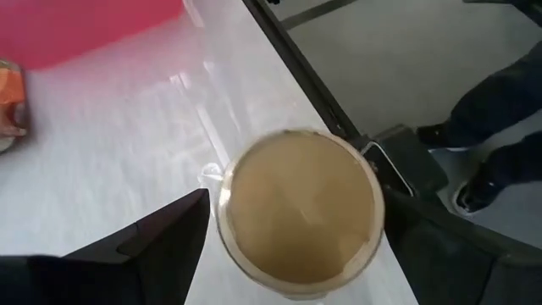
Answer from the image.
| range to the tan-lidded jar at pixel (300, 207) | 9.9 centimetres |
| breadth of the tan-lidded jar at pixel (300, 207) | 5.9 centimetres |
